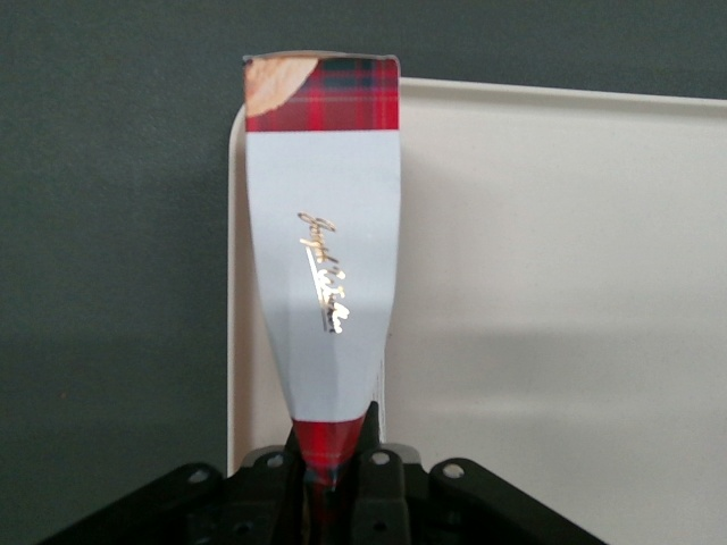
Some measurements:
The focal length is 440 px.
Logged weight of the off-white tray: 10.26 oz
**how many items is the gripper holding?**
It's holding one item.

**Answer this for the image: the point at (399,420) closer to the camera than the point at (127,511)? Answer in JSON.**
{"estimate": false}

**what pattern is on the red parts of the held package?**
They have a tartan plaid pattern.

**The point at (693,399) and the red cookie box located at (324,250): which of them is farther from the lens? Answer in JSON.**
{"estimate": "point at (693,399)"}

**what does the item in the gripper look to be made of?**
thin printed cardboard

**How far is the tray located at (568,284) from me, looking through this camera? I need it in mm. Answer in JSON.**
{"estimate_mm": 221}

**In this picture, how far from the camera is the point at (395,330)? I need it in mm. Answer in JSON.**
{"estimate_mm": 212}

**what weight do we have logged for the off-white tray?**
The tray is logged at 10.26 oz.

